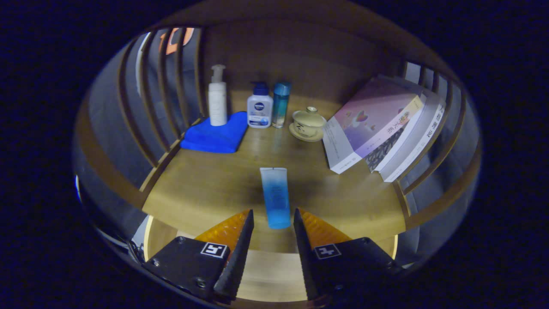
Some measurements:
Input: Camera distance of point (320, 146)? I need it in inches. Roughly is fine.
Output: 12 in
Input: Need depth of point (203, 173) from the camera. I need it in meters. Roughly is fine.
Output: 0.23 m
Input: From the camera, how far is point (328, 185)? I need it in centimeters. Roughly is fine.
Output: 23 cm
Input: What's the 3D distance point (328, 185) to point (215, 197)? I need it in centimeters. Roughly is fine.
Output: 19 cm
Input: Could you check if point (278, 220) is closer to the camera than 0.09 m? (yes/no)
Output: no
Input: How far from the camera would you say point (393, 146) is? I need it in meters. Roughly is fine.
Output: 0.21 m
